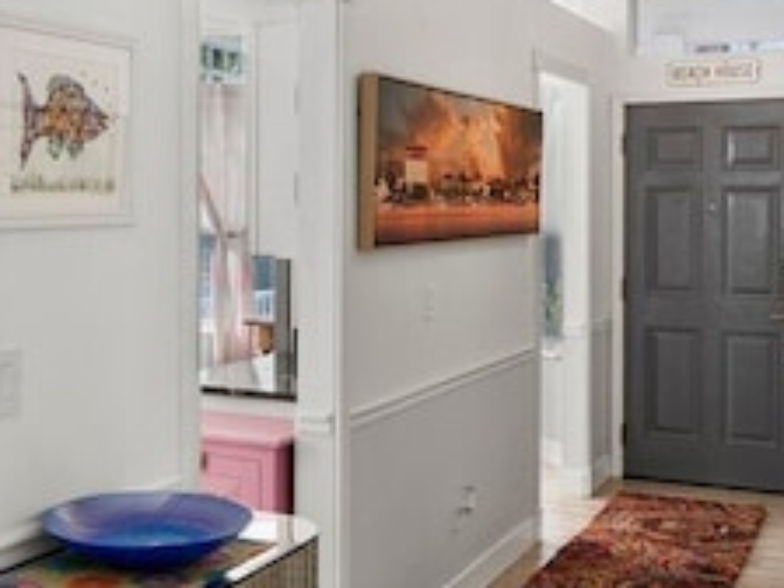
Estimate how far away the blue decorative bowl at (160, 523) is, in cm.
238.3
